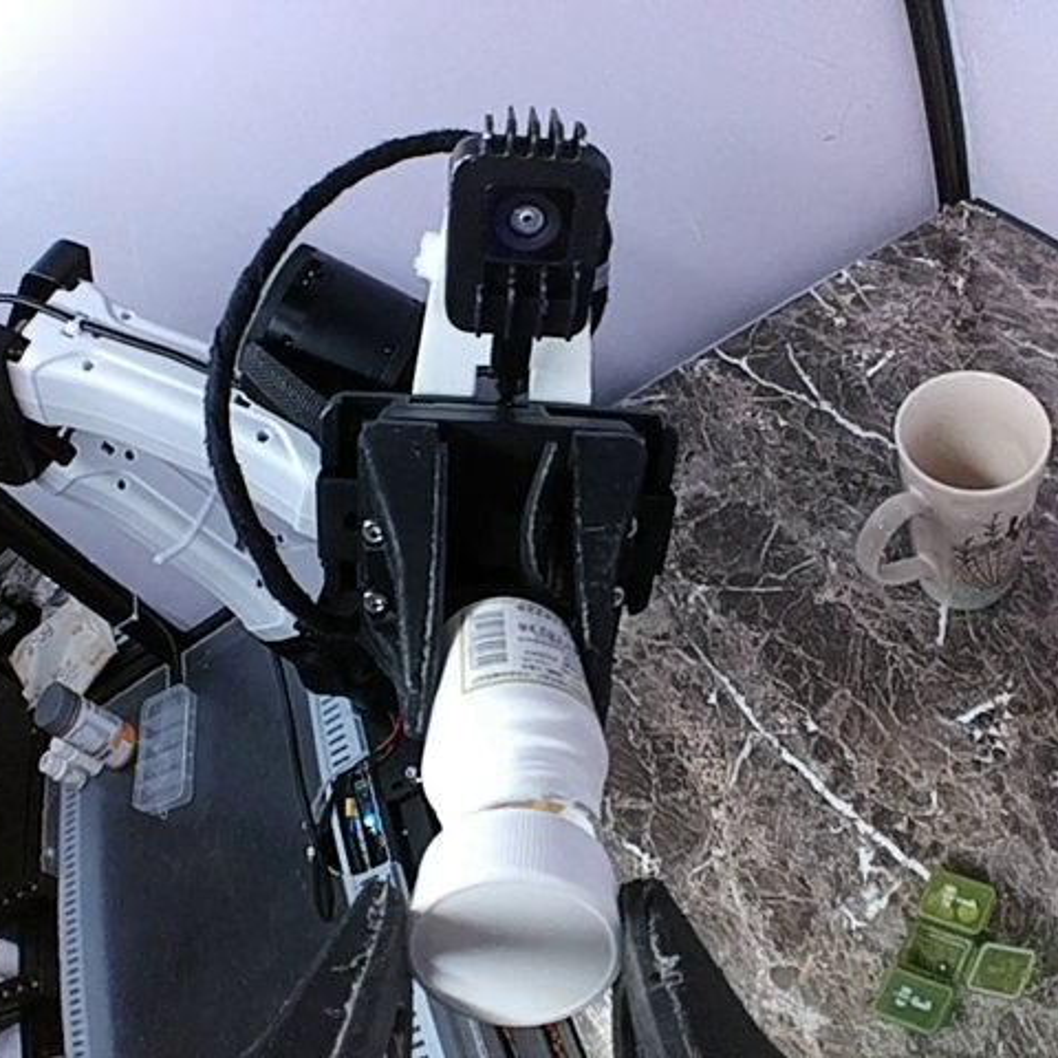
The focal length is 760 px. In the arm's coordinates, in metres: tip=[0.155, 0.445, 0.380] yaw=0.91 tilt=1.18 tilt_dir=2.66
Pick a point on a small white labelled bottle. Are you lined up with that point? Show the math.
Small white labelled bottle: pixel (514, 913)
Where the gripper would land if lowered straight down: (513, 913)
Offset right in the picture ≈ 0.005 m
Offset up in the picture ≈ -0.004 m
Picture right, in the arm's axes = (cos(yaw), sin(yaw)) = (cos(0.91), sin(0.91)) = (0.614, 0.790)
Picture up, in the arm's axes = (-sin(yaw), cos(yaw)) = (-0.790, 0.614)
Move = offset right * picture right + offset up * picture up = 0.005 * (0.614, 0.790) + (-0.004) * (-0.790, 0.614) = (0.006, 0.001) m
New position = tip + move = (0.155, 0.445) + (0.006, 0.001) = (0.161, 0.446) m
Distance to move = sqrt(0.006^2 + 0.001^2) = 0.006 m
Lined up (within 0.02 m)? 0.006 < 0.02, so yes
